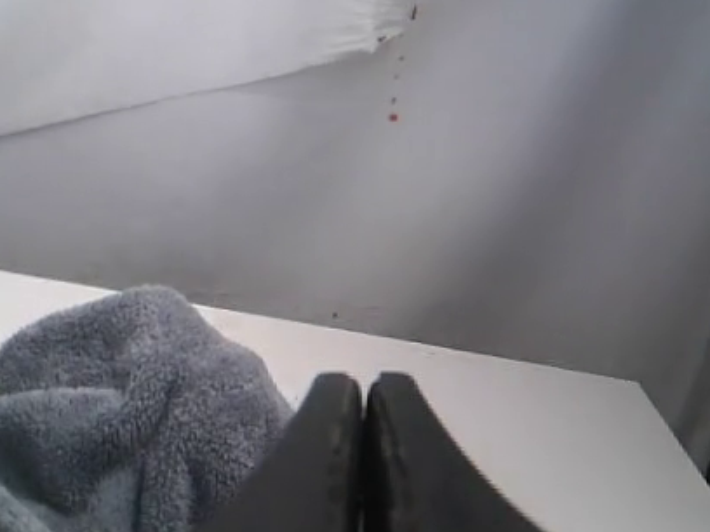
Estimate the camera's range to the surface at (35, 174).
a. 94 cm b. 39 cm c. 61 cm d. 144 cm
a.
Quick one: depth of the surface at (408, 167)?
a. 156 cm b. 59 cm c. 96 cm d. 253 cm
c.
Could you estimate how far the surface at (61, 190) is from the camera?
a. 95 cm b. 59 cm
a.
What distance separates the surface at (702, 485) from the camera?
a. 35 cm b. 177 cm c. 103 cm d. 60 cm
d.
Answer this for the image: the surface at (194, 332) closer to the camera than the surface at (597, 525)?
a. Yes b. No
a.
